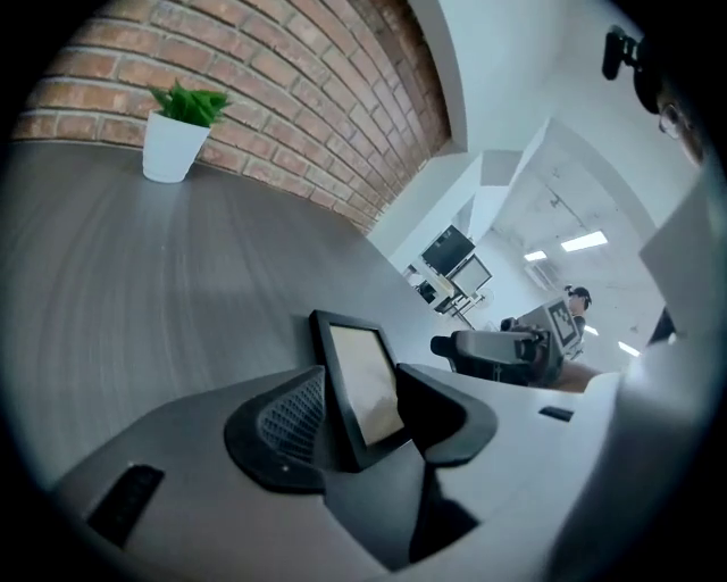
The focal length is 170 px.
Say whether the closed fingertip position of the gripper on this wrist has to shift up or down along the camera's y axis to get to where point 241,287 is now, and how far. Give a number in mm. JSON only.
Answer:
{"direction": "up", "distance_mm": 52}

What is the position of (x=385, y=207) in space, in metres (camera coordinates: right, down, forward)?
(0.127, -0.429, 0.880)

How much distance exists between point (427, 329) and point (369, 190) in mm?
624

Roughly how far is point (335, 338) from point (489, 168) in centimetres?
122.2

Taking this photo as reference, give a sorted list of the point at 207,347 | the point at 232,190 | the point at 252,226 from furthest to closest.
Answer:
the point at 232,190, the point at 252,226, the point at 207,347

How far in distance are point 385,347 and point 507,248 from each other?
539.1cm

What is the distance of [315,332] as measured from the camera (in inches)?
6.71

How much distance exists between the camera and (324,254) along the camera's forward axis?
334 mm

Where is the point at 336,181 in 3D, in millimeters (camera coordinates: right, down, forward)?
(-92, -381, 562)

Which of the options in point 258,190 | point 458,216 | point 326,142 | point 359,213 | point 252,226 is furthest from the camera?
point 458,216

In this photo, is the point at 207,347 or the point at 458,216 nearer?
the point at 207,347

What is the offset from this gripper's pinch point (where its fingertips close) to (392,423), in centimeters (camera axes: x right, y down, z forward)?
(2.1, 8.0, 2.9)

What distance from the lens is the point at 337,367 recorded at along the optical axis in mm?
151

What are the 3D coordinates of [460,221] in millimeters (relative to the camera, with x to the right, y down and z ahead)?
(1231, -815, 1898)

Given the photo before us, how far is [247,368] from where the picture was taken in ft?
0.352

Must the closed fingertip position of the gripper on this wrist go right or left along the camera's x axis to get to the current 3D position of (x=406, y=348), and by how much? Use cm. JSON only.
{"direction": "right", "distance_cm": 6.7}

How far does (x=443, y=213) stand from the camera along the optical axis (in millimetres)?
920

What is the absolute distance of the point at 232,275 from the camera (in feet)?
0.505

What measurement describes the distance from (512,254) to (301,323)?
5519 millimetres

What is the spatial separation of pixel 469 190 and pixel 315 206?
0.985 metres

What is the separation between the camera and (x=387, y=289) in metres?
0.428

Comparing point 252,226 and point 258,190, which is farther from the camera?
point 258,190

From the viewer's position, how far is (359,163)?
55.4 centimetres

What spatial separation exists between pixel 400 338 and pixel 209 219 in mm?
349

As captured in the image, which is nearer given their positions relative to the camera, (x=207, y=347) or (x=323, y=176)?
(x=207, y=347)

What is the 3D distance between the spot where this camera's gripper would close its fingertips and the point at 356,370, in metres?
0.067

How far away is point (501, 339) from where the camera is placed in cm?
13.4
